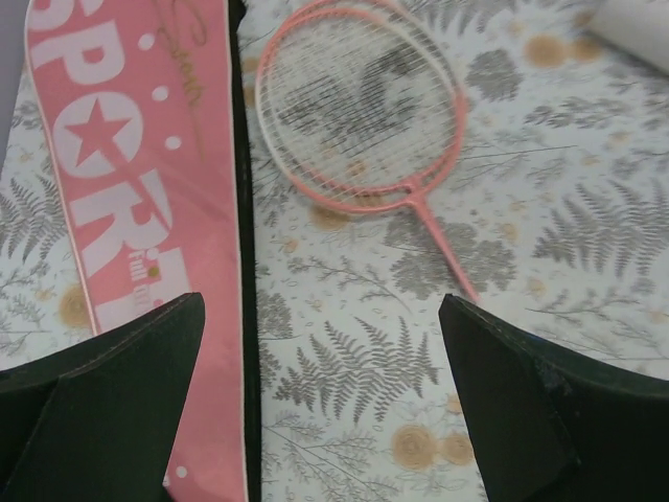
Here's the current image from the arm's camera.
Which sits further from the lens, the spot at (41, 241) or the spot at (179, 329)?
spot at (41, 241)
Find the distance between the spot at (365, 222) and the camera. Measure in mm. Digits only.
416
Estimate the camera's range to the spot at (29, 189). Measure in mm. Digits only.
455
How far does the camera sit from the spot at (28, 457) in mm? Digits only.
63
